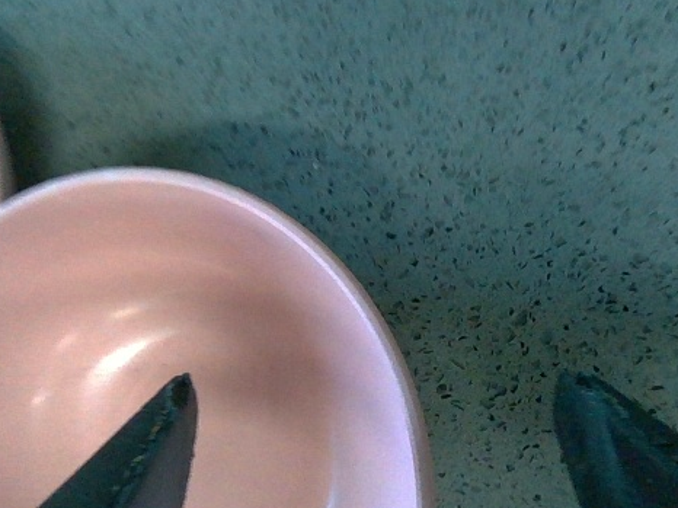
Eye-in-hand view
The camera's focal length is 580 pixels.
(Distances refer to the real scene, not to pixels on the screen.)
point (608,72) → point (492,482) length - 119 millimetres
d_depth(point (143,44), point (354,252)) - 29 millimetres
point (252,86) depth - 191 millimetres
